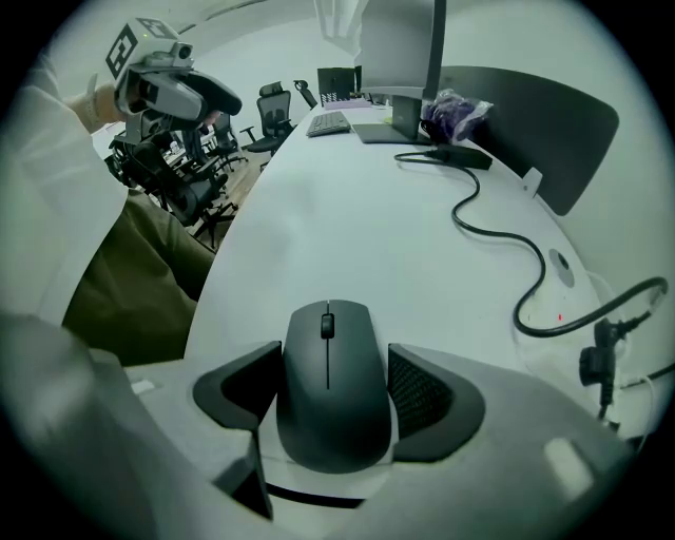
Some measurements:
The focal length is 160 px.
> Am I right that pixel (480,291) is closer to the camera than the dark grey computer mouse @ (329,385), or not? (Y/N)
N
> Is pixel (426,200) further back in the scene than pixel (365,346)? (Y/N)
Y
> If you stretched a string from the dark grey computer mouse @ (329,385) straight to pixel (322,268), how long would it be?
I get 9.7 cm.
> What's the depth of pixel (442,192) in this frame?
Roughly 19.6 cm from the viewpoint.
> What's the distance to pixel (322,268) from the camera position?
Close to 14.7 cm.
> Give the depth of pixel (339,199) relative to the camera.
Estimated at 20.3 cm.
